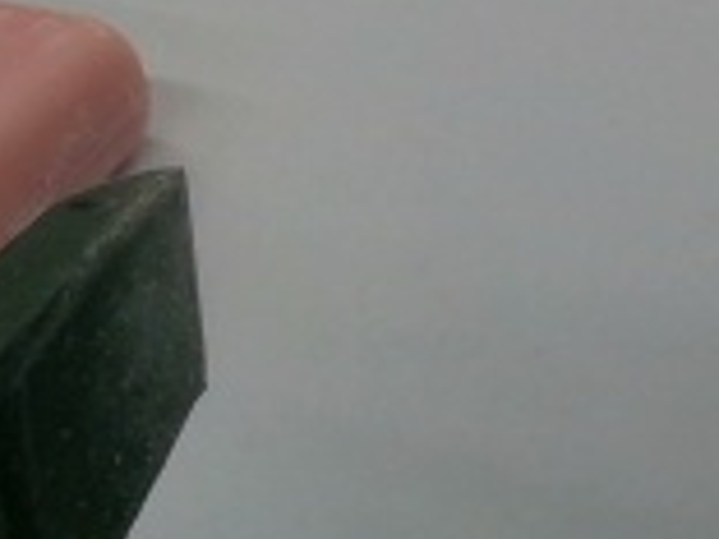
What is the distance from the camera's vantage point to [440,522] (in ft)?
0.457

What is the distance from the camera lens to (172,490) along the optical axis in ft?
0.495

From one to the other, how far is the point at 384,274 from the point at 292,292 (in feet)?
0.051

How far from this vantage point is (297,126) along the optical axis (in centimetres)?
20.4

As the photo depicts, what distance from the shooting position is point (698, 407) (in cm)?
14.3

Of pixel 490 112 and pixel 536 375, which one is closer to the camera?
pixel 536 375

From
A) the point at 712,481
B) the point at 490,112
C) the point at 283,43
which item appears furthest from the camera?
the point at 283,43

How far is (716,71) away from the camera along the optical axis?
193mm

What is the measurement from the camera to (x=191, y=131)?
0.209 metres

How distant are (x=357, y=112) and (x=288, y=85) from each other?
0.064 feet

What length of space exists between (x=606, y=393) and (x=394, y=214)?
0.176 feet

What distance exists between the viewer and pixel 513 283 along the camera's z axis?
16.5 cm

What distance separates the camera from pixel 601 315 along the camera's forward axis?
6.18 inches

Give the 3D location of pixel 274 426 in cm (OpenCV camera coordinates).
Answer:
(-1.2, 2.3, 15.5)

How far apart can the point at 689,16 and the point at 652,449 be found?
109 millimetres

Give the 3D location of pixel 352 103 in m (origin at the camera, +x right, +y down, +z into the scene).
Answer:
(-0.001, -0.034, 0.206)

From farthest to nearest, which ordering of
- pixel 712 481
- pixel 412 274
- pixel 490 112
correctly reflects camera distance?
pixel 490 112
pixel 412 274
pixel 712 481

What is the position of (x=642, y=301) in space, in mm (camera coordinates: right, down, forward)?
(46, 5, 157)

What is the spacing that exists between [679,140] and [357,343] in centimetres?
7.2

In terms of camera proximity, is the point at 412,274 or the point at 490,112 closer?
the point at 412,274

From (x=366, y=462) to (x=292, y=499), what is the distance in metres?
0.011

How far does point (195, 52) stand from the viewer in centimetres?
22.8
